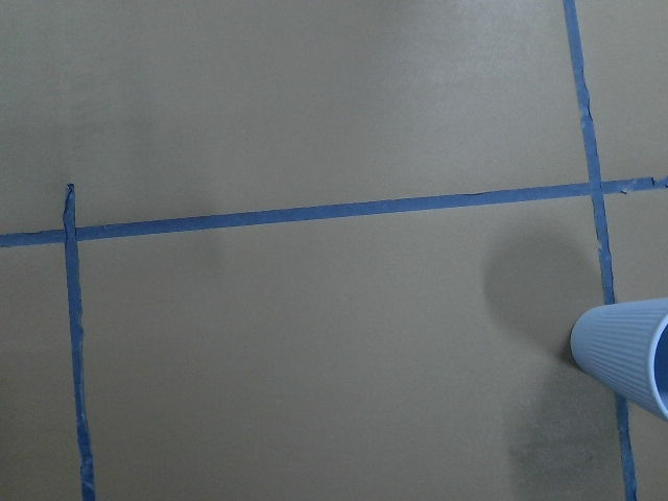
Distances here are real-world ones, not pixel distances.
- direct distance the spot at (87, 206)–the spot at (143, 382): 0.137 m
- the spot at (211, 183) depth value: 0.366 m
- camera depth of the spot at (341, 139): 0.372 m
- the spot at (427, 28) camera depth: 0.381 m
- the spot at (491, 126) camera depth: 0.378 m
